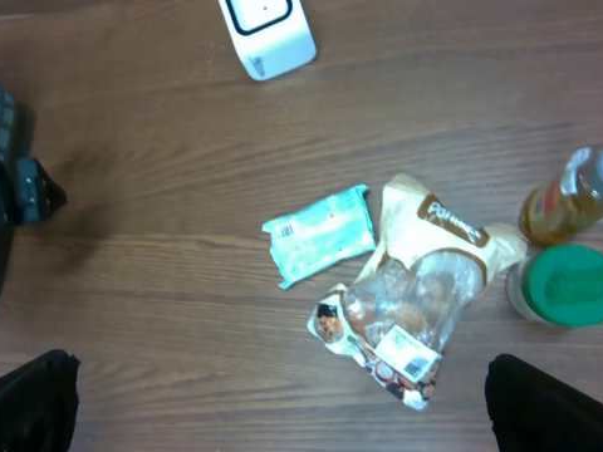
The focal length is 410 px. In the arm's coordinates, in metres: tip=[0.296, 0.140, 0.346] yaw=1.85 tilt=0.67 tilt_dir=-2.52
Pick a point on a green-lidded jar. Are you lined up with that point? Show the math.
Green-lidded jar: pixel (564, 283)
Where the gripper would land if lowered straight down: (377, 321)
Offset right in the picture ≈ 0.151 m
Offset up in the picture ≈ 0.033 m
Picture right, in the arm's axes = (cos(yaw), sin(yaw)) = (cos(1.85), sin(1.85)) = (-0.276, 0.961)
Picture up, in the arm's axes = (-sin(yaw), cos(yaw)) = (-0.961, -0.276)
Move = offset right × picture right + offset up × picture up = 0.151 × (-0.276, 0.961) + 0.033 × (-0.961, -0.276) = (-0.073, 0.136) m
New position = tip + move = (0.296, 0.140) + (-0.073, 0.136) = (0.223, 0.276) m
Length of the move = √((-0.073)² + 0.136²) = 0.154 m
Lined up (within 0.02 m)? 0.154 ≥ 0.02, so no
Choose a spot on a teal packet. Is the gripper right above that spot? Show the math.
Teal packet: pixel (322, 234)
Where the gripper would land if lowered straight down: (377, 321)
Offset right in the picture ≈ -0.055 m
Offset up in the picture ≈ 0.092 m
Picture right, in the arm's axes = (cos(yaw), sin(yaw)) = (cos(1.85), sin(1.85)) = (-0.276, 0.961)
Picture up, in the arm's axes = (-sin(yaw), cos(yaw)) = (-0.961, -0.276)
Move = offset right × picture right + offset up × picture up = -0.055 × (-0.276, 0.961) + 0.092 × (-0.961, -0.276) = (-0.073, -0.078) m
New position = tip + move = (0.296, 0.140) + (-0.073, -0.078) = (0.223, 0.062) m
Length of the move = √((-0.073)² + (-0.078)²) = 0.107 m
Lined up (within 0.02 m)? 0.107 ≥ 0.02, so no
